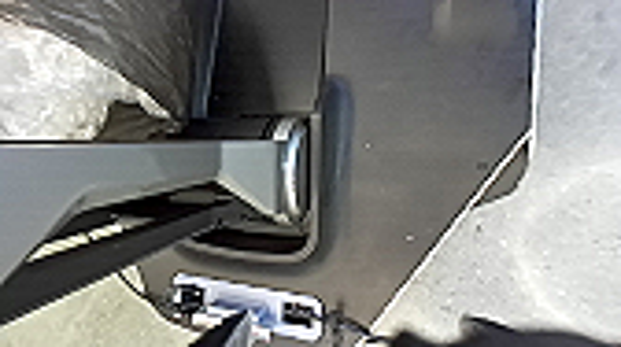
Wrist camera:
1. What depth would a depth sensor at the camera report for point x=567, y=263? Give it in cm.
59.4
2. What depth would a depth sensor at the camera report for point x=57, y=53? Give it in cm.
23.3
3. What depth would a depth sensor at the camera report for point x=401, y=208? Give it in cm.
37.0
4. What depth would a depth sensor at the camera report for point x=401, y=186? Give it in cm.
37.1
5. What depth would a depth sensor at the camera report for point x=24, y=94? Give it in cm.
22.9
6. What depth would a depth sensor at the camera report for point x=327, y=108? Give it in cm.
39.0
